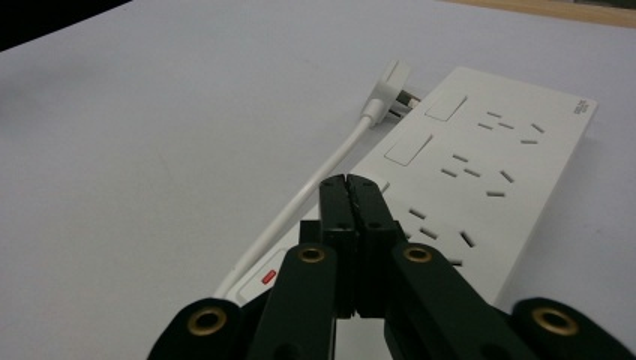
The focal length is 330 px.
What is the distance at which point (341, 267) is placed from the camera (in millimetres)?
77

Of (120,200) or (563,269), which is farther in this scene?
(120,200)

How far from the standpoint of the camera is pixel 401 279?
6.5cm

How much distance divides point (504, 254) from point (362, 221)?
0.09 meters

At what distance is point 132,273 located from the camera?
0.570 feet

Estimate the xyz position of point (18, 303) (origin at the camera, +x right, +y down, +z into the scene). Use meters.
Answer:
(-0.156, 0.065, 0.169)

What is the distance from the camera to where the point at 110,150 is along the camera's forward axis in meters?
0.25

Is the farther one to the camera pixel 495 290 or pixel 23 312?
pixel 23 312

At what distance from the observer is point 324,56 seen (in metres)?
0.31

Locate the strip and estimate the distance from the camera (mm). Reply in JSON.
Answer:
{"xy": [479, 173], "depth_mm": 160}

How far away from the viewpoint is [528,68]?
0.26 metres

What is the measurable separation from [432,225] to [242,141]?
150 millimetres

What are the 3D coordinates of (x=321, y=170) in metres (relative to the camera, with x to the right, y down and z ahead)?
(0.002, -0.005, 0.181)

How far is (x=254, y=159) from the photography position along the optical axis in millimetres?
223

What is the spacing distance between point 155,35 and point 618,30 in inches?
18.77

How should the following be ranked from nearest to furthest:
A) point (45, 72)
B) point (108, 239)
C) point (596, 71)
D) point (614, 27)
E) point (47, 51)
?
point (108, 239), point (596, 71), point (614, 27), point (45, 72), point (47, 51)

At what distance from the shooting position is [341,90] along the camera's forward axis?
0.27m

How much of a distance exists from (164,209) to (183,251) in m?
0.04
